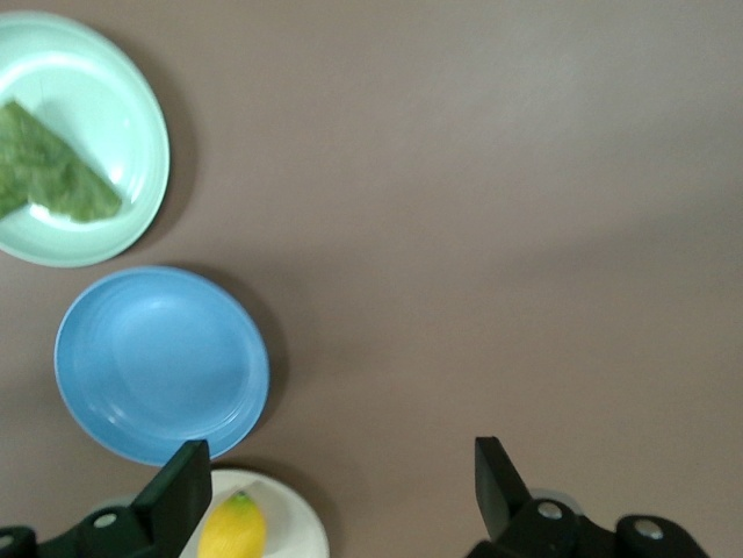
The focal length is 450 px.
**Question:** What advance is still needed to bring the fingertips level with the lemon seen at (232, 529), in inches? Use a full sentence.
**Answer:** Along the tool axis, the lemon seen at (232, 529) sits beyond the tool tip by 9.7 inches.

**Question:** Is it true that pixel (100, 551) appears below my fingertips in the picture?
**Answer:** Yes.

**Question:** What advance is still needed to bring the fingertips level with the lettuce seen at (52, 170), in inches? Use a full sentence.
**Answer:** Along the tool axis, the lettuce seen at (52, 170) sits beyond the tool tip by 9.1 inches.

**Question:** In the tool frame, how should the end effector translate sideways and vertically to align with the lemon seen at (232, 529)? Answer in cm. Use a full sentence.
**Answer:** In the gripper's own frame, pointing the fingers straight at the lemon seen at (232, 529) calls for a shift of 12.4 centimetres to the left and 21.1 centimetres down.

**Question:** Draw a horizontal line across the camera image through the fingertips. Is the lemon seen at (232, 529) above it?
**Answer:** No.

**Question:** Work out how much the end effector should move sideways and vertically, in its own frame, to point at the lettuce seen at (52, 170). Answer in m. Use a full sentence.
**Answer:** In the gripper's own frame, pointing the fingers straight at the lettuce seen at (52, 170) calls for a shift of 0.258 metres to the left and 0.127 metres up.

